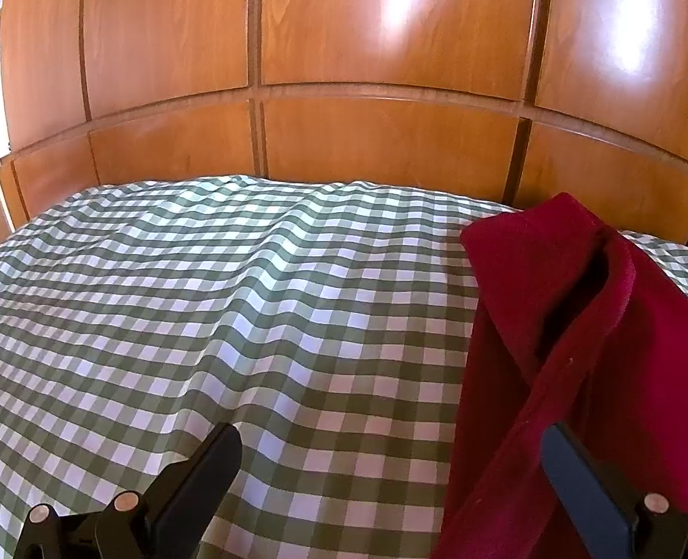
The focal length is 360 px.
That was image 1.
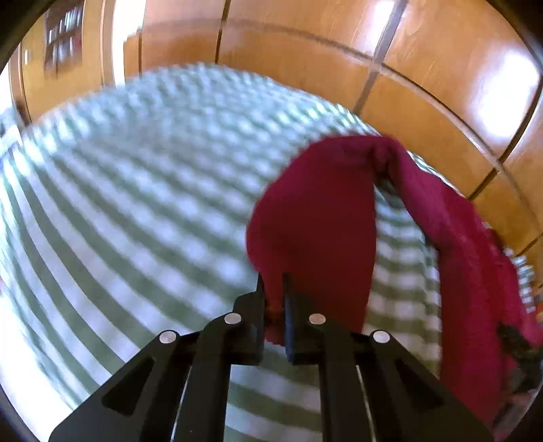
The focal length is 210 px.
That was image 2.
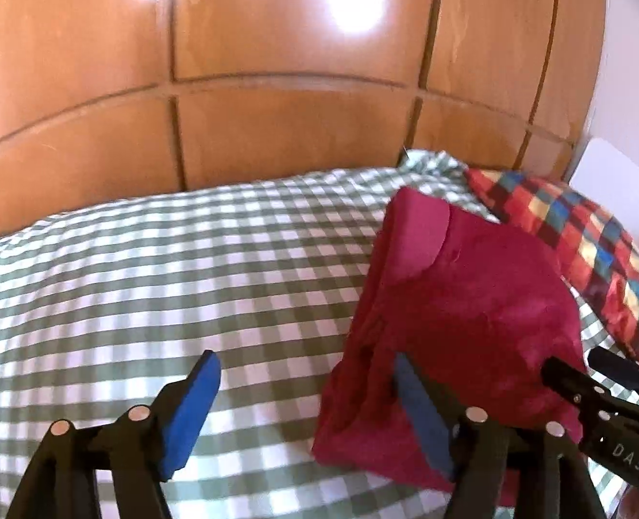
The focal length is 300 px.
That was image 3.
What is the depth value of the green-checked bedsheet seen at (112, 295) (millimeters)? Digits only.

221

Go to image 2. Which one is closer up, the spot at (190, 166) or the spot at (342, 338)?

spot at (342, 338)

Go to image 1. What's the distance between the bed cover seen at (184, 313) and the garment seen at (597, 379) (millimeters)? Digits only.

316

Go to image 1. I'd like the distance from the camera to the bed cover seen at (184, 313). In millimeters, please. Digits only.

297

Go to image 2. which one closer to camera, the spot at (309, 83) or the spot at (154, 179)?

spot at (154, 179)

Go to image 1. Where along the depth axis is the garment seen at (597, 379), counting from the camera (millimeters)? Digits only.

162

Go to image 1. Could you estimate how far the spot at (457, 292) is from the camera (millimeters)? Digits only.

300

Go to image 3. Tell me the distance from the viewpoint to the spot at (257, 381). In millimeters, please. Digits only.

191

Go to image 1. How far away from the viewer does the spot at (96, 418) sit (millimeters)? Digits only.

202

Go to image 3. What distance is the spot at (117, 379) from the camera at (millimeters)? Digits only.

168

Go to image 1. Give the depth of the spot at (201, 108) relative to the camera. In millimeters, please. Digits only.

529

